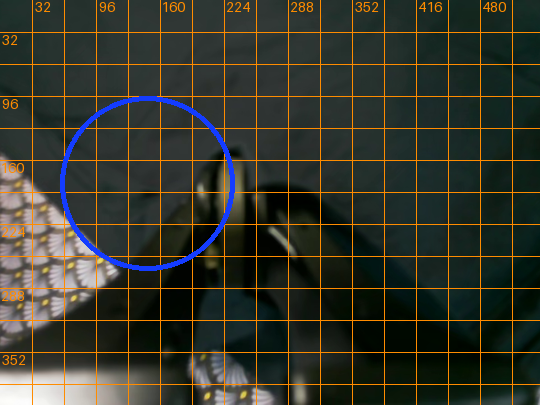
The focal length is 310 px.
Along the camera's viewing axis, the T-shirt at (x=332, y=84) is 230 mm out.
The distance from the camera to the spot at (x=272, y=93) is 235 mm.
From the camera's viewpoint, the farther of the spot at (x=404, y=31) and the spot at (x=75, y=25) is the spot at (x=75, y=25).
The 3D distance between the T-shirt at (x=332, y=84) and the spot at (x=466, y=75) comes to 88 mm.
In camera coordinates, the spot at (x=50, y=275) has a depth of 244 mm.
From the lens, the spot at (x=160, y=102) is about 246 mm away.
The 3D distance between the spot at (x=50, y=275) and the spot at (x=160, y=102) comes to 173 mm.
